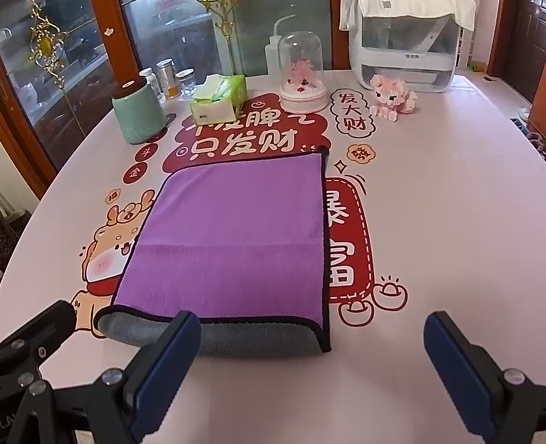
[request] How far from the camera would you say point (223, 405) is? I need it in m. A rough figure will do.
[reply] approximately 0.27 meters
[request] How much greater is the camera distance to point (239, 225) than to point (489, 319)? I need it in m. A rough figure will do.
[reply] approximately 0.15 meters
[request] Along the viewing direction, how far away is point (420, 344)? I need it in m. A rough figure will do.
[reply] approximately 0.27 meters
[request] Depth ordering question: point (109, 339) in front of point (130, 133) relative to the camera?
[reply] yes
